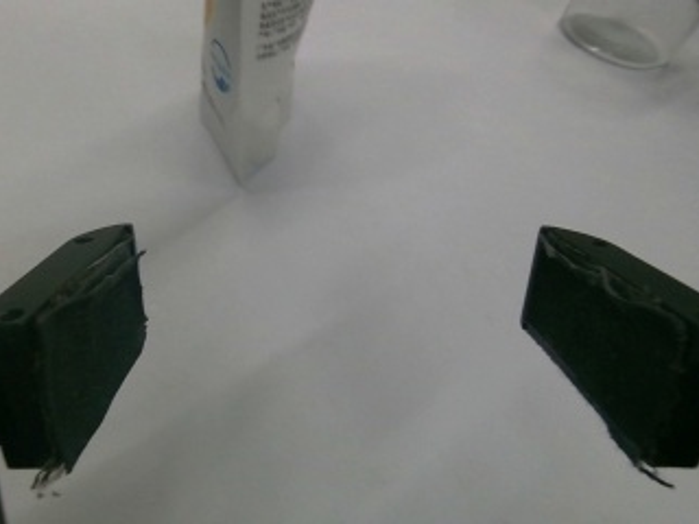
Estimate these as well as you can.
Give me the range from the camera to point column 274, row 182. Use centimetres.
Roughly 20.2 centimetres.
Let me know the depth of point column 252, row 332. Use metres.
Roughly 0.157 metres.
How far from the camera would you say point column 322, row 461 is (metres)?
Roughly 0.139 metres.
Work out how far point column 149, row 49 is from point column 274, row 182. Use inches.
Roughly 4.4 inches.
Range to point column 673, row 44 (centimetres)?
Roughly 35.3 centimetres.
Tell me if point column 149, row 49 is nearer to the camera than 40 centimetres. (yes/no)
Yes.
